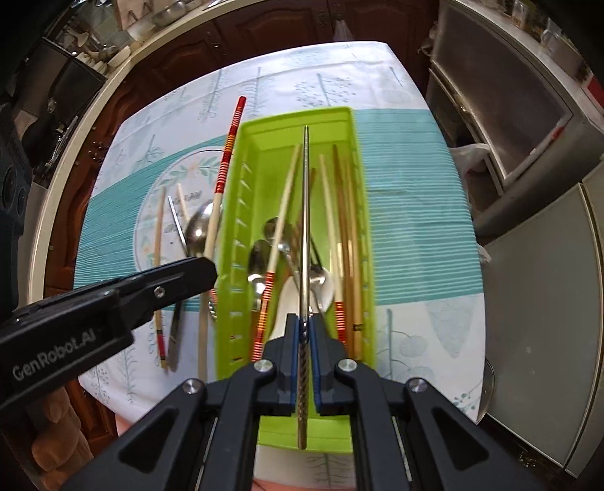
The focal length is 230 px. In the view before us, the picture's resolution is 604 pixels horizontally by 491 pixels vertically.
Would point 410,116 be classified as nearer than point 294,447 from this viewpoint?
No

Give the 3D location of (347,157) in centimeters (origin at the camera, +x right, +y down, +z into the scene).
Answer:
(4.6, -10.7, 22.1)

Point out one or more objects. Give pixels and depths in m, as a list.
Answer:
- metal chopstick (305,227): 0.134 m

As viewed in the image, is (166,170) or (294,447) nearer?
(294,447)

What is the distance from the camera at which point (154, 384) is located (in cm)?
21.8

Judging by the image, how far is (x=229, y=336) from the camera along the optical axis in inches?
6.89

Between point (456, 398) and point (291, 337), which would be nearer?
point (291, 337)

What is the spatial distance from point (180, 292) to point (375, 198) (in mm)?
187

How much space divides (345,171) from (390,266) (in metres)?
0.103

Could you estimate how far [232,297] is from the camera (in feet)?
0.611

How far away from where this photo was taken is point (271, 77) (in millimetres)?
291

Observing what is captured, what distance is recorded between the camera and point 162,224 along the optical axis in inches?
10.33

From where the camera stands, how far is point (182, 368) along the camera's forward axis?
214 millimetres

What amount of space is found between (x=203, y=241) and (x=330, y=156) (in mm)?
162

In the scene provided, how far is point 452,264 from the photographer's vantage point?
0.182 m

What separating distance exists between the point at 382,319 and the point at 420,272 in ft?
0.176

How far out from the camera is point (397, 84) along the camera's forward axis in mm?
241

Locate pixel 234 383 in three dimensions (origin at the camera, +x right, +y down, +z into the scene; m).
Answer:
(-0.023, 0.042, 0.068)
